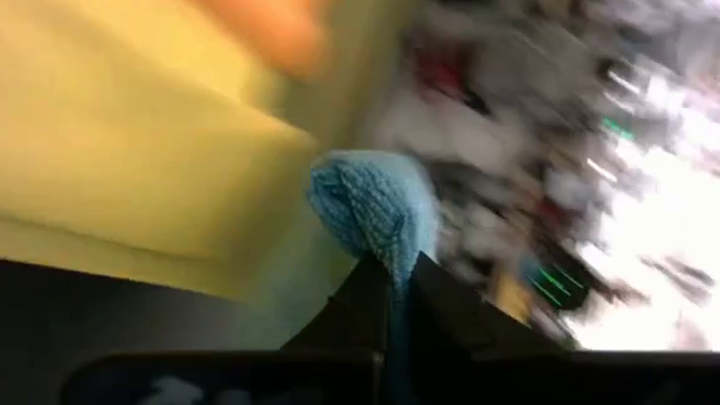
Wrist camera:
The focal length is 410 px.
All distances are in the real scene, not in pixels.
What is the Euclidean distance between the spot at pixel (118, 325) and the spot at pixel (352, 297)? ~17.4 cm
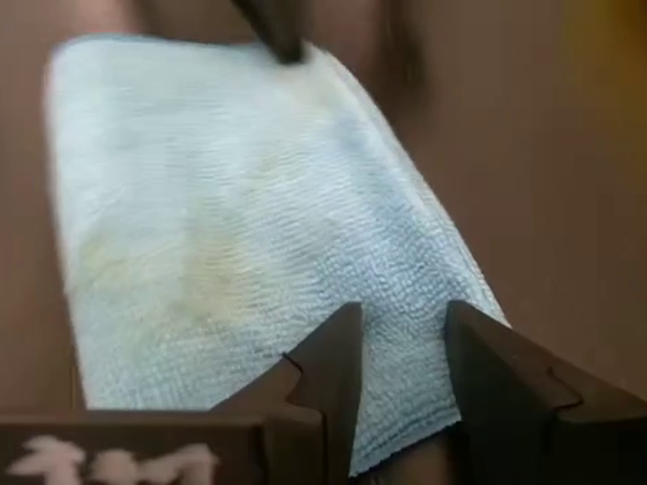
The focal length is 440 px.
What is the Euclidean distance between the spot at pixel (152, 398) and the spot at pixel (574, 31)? ~22.9 cm
